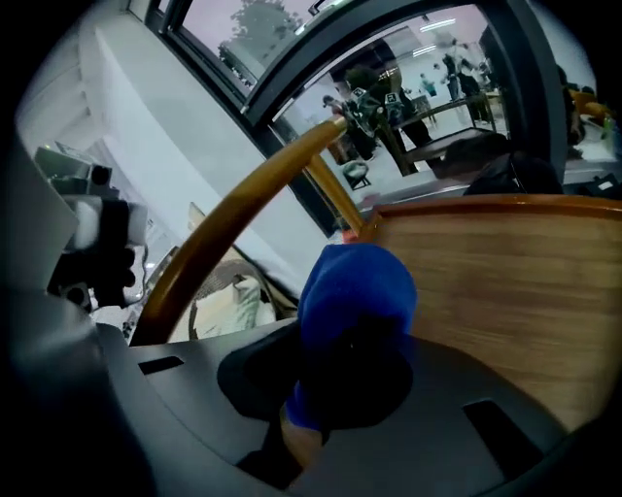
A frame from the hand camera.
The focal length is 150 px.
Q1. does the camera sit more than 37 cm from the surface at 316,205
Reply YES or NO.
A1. YES

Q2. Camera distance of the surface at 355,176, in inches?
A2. 44.2 in

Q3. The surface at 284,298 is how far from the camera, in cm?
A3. 94.9 cm

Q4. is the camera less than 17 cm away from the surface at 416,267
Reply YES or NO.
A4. YES

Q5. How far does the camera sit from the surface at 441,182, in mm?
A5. 466 mm

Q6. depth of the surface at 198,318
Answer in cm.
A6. 51.4 cm

